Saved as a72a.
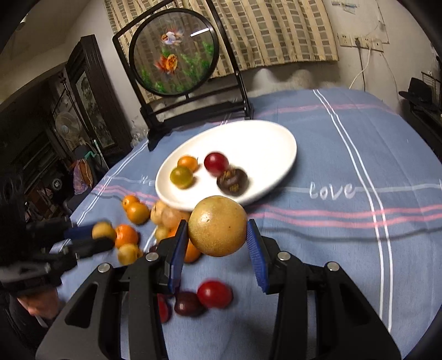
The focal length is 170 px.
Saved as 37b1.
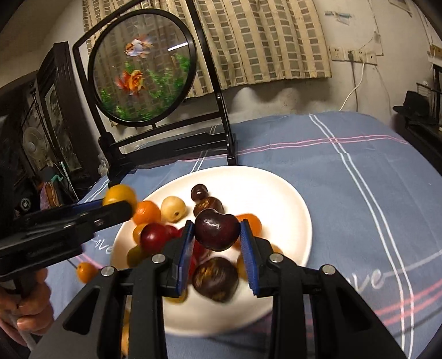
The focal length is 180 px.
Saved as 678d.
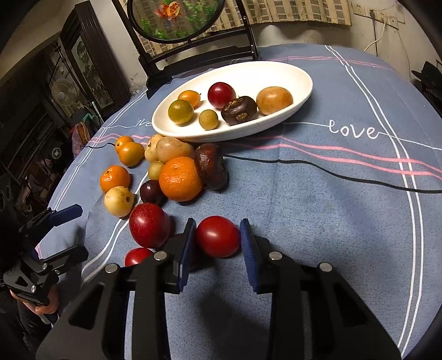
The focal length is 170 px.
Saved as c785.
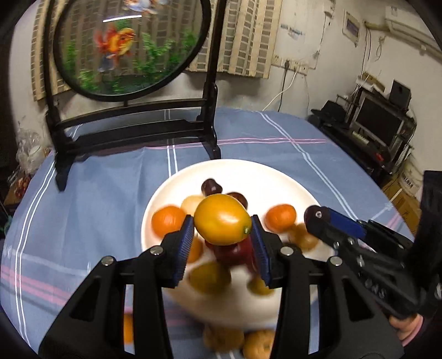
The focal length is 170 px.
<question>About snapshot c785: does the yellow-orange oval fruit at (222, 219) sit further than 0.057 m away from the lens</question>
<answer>yep</answer>
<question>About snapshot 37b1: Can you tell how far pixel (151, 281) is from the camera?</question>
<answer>roughly 0.060 m</answer>
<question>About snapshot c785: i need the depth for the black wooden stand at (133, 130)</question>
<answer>roughly 0.306 m</answer>
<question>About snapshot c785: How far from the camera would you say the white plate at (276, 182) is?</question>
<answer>roughly 0.283 m</answer>
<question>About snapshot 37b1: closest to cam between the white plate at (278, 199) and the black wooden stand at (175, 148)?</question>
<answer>the white plate</answer>
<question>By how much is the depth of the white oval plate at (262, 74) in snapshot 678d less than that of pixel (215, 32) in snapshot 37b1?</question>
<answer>0.412 m</answer>
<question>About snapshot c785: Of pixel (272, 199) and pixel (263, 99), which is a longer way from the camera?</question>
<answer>pixel (263, 99)</answer>
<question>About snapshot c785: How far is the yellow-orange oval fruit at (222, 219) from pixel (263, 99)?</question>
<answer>roughly 1.112 m</answer>
